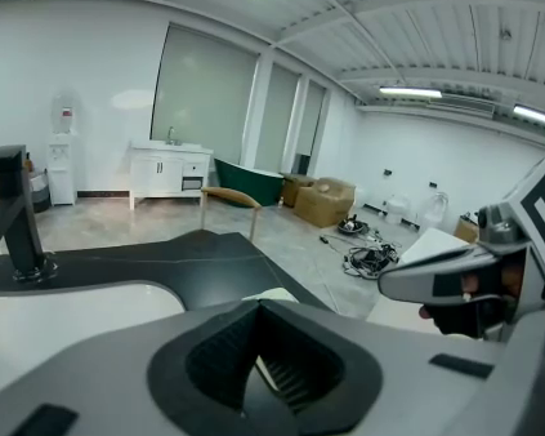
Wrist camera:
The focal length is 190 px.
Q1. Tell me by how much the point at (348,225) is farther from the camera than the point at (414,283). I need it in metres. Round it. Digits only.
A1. 2.5

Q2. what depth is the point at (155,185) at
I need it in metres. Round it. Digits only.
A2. 1.9

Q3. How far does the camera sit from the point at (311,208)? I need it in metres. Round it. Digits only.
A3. 2.7

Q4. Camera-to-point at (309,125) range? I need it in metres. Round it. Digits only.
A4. 3.8

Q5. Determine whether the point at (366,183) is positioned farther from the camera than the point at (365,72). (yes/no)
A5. yes

